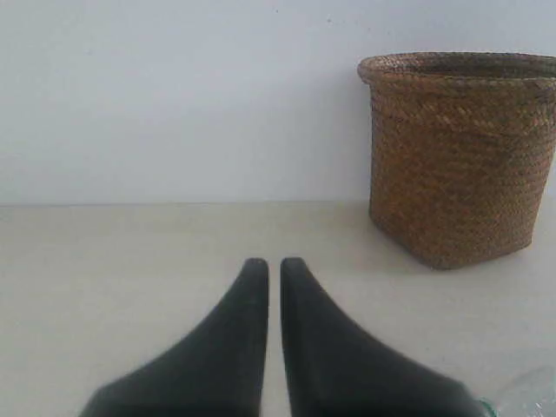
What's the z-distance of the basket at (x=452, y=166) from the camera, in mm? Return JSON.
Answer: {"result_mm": 460}
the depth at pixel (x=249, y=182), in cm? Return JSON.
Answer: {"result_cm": 68.6}
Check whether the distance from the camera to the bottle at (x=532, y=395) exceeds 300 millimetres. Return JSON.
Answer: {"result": true}
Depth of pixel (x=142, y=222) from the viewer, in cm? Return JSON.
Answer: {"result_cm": 63.6}
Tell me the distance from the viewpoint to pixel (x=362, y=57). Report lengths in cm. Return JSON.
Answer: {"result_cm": 62.0}
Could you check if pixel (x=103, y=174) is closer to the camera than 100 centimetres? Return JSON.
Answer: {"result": true}
